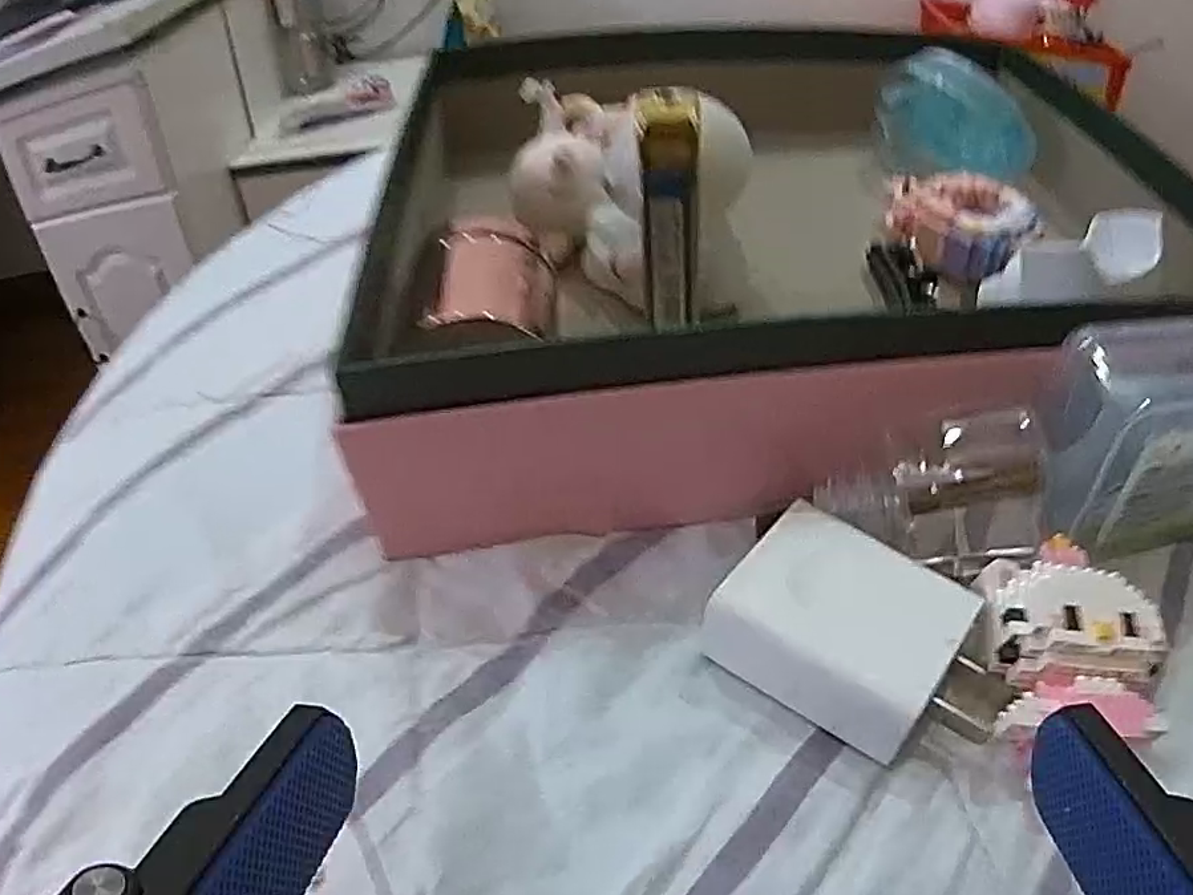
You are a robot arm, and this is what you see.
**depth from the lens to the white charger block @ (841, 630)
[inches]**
It's roughly 6 inches from the lens.

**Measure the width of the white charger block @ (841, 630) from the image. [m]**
I'd put it at 0.05 meters.

